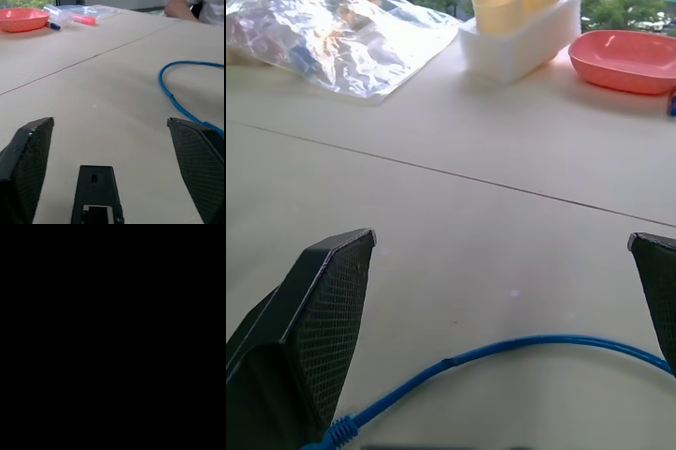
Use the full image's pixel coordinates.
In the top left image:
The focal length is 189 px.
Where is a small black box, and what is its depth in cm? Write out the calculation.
Location: (97, 195)
Edges: (75, 194), (118, 194)
Apparent span = 118 - 75 = 43 px
Physical span ≈ 2.4 cm
Depth = focal length × physical span / apparent span = 189 × 2.4 / 43 = 10.5 cm
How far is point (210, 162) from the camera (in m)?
0.066
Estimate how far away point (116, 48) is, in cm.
40.2
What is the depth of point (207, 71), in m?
0.319
